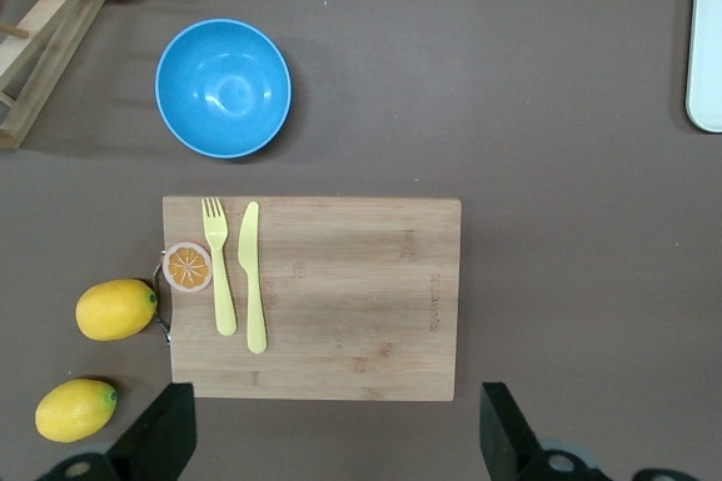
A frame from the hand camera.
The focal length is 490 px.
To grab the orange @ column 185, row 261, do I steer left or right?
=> Going by the photo, left.
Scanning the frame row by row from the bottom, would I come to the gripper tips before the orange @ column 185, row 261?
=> Yes.
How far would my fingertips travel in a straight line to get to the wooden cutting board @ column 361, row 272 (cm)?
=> It's 38cm.
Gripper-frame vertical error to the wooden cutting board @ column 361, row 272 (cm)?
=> Move 4cm down.
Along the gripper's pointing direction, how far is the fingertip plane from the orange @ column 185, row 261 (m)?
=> Around 0.37m forward.
